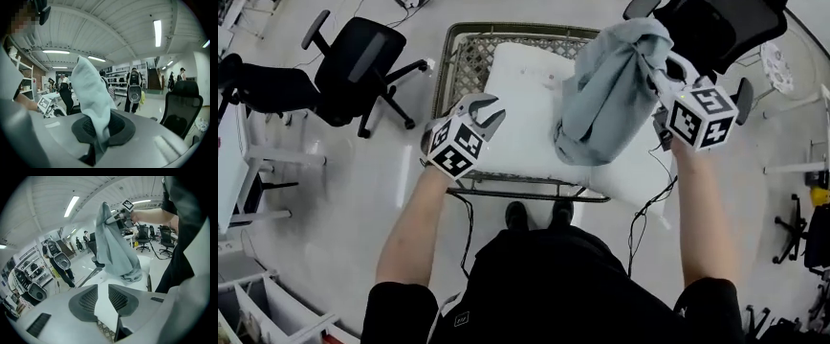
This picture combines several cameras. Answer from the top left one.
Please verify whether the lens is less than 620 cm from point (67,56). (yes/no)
Yes.
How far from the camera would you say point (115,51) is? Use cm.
Around 257.0 cm.
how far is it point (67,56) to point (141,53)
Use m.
Around 4.909 m.
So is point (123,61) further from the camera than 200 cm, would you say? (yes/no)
Yes.
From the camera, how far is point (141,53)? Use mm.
Around 2499 mm.
